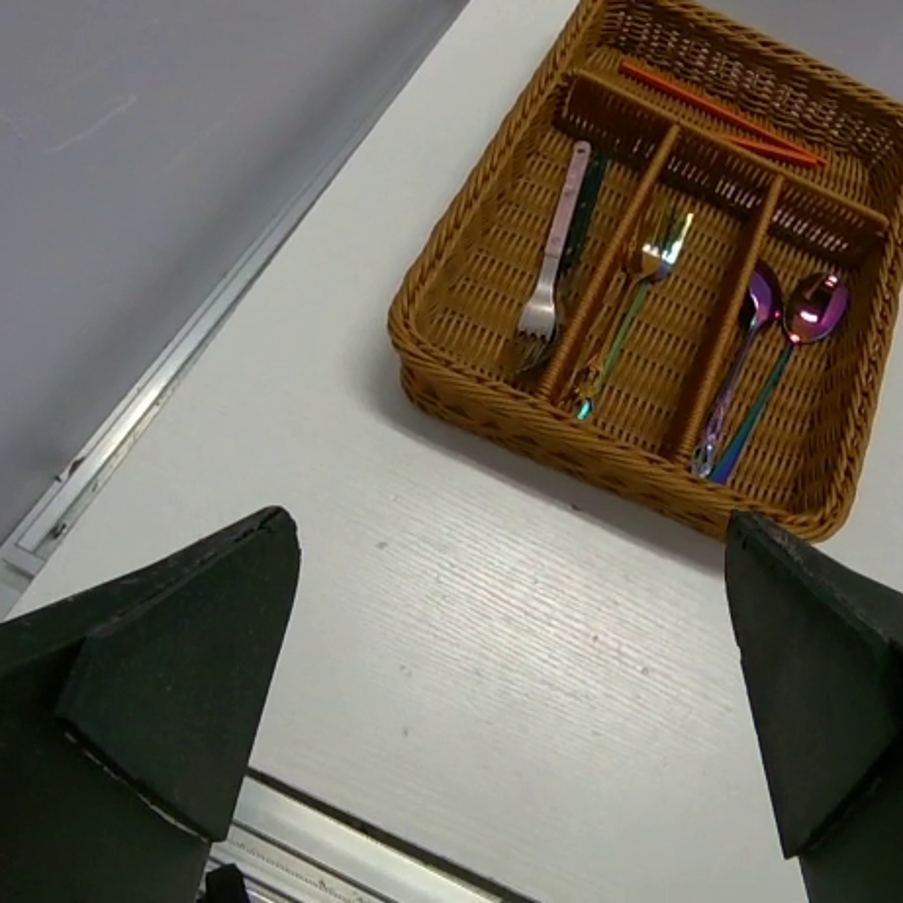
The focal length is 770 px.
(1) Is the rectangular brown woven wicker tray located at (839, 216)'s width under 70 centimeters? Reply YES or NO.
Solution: YES.
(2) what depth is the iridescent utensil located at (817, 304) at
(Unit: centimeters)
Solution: 54.3 centimeters.
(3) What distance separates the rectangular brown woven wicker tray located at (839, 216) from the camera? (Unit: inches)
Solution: 22.0 inches.
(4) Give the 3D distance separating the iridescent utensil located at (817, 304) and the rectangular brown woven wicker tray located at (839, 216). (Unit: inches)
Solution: 2.9 inches.
